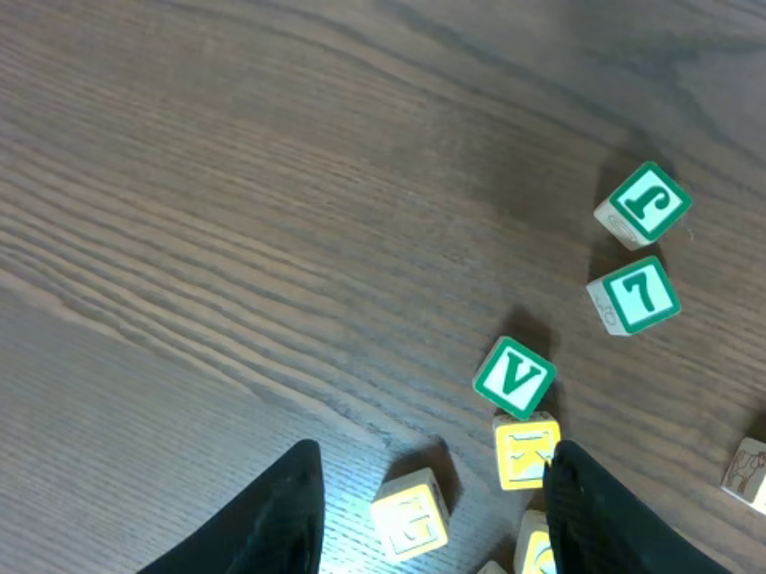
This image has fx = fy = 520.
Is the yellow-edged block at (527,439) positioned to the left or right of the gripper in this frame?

right

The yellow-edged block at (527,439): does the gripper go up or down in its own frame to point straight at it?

down

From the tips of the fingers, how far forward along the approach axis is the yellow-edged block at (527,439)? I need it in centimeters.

11.8 centimetres

